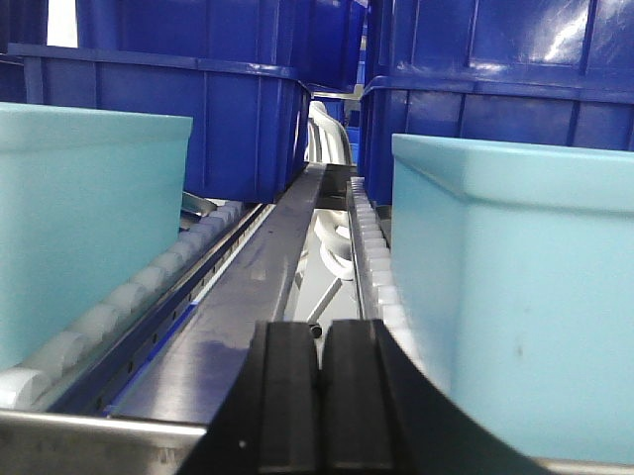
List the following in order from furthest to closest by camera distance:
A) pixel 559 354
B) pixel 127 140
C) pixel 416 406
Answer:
pixel 127 140, pixel 559 354, pixel 416 406

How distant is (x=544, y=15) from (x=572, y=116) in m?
0.126

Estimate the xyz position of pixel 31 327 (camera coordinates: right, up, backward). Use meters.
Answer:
(-0.132, -0.049, -0.229)

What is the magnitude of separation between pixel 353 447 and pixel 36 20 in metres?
0.908

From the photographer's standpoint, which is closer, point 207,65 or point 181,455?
point 181,455

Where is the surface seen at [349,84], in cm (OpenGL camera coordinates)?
(6.8, 28.5, -101.7)

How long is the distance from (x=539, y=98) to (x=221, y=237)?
0.394 metres

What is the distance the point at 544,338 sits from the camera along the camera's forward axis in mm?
160

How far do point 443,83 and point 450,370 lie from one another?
44.3cm

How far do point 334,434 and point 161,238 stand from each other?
342mm

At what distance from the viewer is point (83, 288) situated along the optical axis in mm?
281

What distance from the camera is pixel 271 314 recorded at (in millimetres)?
312

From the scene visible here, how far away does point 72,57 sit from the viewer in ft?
1.837

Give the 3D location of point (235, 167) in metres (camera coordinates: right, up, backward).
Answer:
(-0.101, 0.068, -0.610)

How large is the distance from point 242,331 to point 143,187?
169mm

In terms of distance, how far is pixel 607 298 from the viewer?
0.174 meters

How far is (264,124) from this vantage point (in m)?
0.595

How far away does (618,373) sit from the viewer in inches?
7.39

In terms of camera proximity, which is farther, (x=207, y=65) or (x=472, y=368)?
(x=207, y=65)

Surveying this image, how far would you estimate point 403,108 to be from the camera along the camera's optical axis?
59.6 centimetres

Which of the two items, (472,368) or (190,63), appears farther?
(190,63)

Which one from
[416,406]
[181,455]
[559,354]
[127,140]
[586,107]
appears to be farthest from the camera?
[586,107]

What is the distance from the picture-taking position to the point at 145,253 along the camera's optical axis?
0.360 metres
